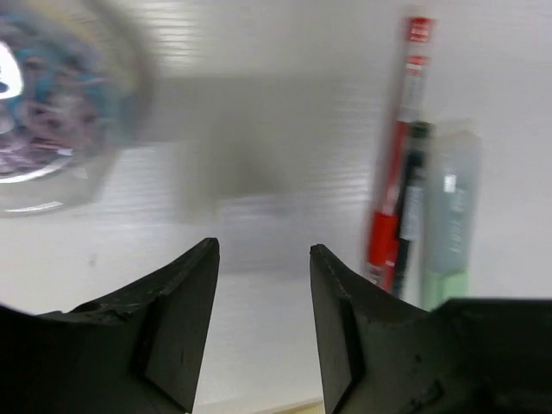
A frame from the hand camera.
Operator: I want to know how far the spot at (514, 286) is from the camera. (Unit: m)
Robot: That's 0.215 metres.
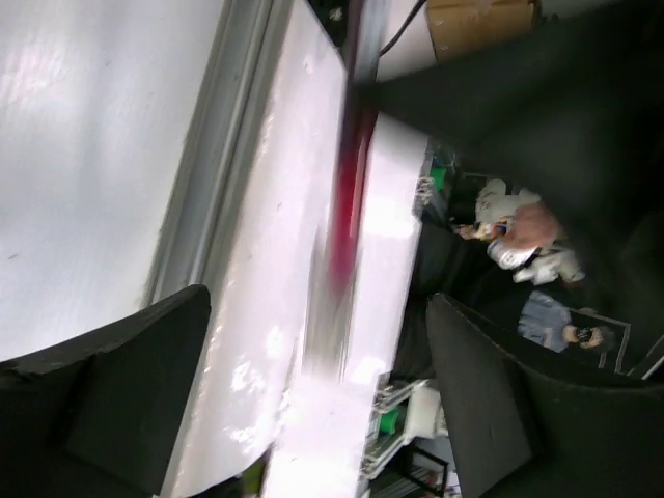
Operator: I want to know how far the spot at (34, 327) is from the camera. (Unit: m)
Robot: That's 0.190 metres.
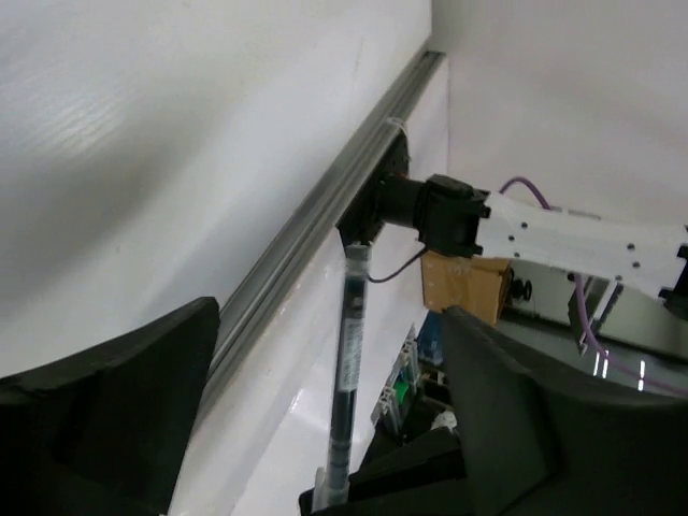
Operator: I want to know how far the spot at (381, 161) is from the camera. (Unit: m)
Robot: That's 0.539 metres.
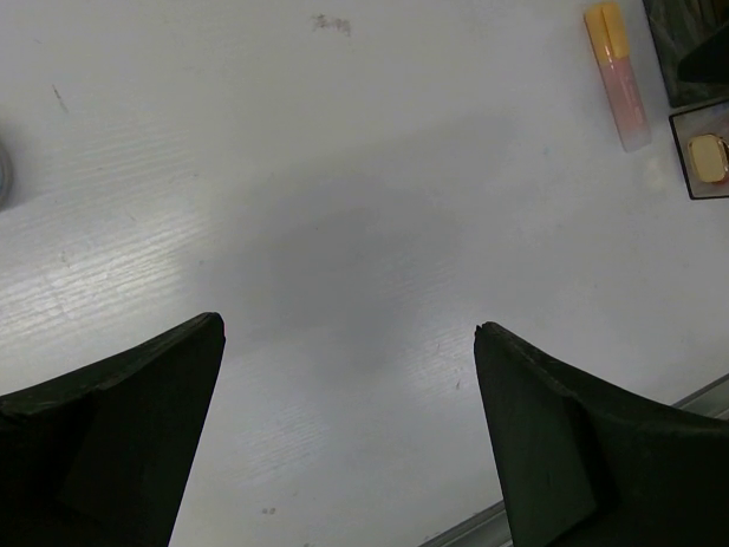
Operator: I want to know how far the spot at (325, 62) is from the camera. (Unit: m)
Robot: That's 0.311 metres.
